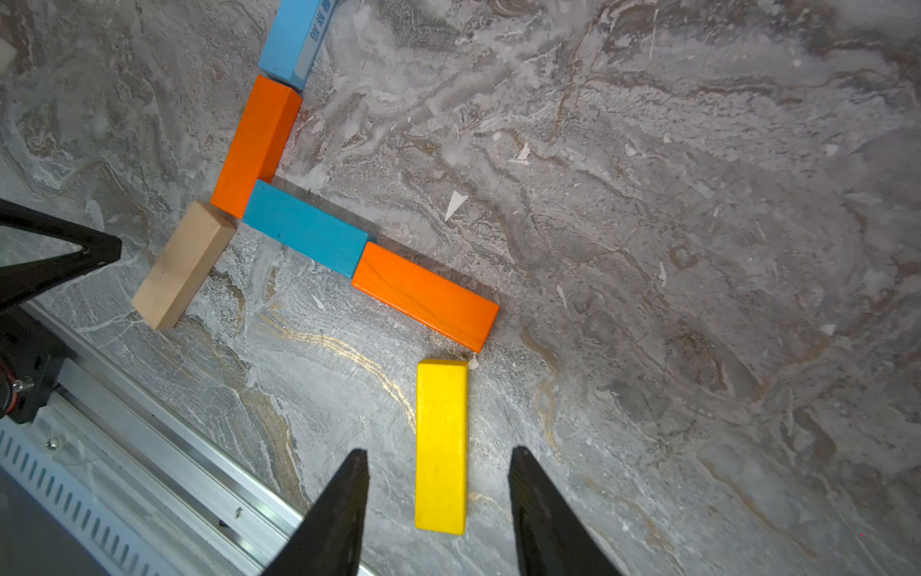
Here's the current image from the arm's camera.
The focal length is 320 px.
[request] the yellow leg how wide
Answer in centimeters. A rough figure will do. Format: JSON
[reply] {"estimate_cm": 3}
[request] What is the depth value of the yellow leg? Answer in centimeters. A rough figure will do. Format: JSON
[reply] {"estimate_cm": 19}
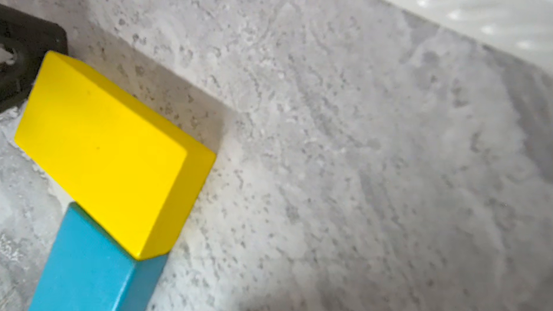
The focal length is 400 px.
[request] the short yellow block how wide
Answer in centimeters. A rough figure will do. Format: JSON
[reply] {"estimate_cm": 3}
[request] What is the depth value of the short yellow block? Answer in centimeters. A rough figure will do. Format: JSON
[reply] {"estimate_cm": 10}
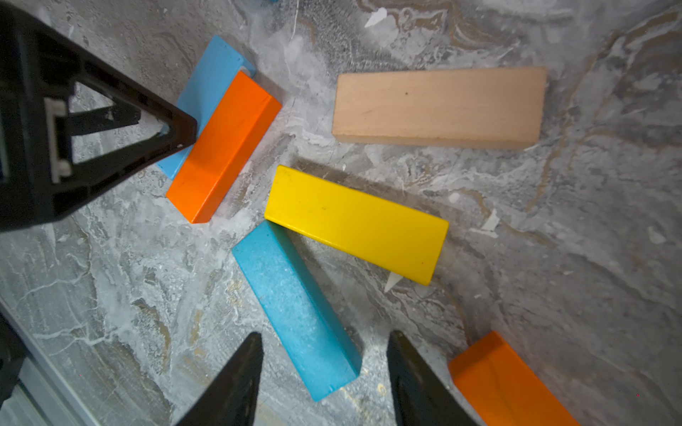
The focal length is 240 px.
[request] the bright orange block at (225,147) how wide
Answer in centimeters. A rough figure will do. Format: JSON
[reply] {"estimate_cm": 3}
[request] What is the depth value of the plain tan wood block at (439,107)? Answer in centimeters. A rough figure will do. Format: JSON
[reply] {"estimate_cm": 11}
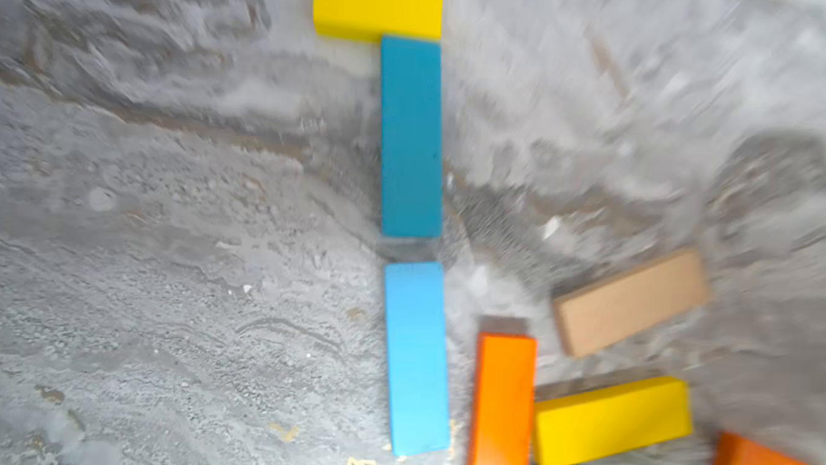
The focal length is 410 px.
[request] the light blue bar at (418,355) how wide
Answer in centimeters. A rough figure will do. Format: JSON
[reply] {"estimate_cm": 3}
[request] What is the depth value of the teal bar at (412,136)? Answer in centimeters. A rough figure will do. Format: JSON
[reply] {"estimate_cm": 19}
